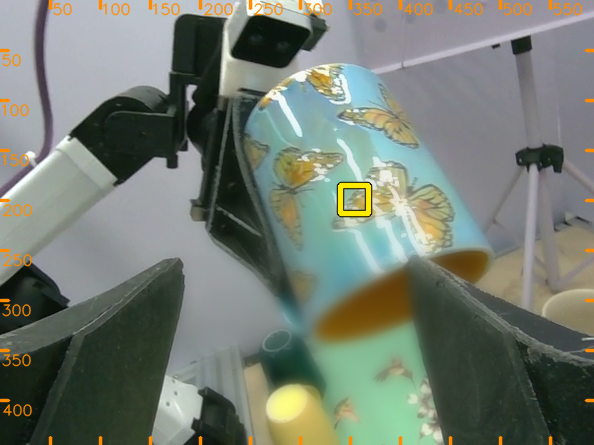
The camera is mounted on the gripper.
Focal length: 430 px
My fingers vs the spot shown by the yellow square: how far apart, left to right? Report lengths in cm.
right by 2.4 cm
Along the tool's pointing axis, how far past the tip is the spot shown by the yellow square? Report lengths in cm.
~3.6 cm
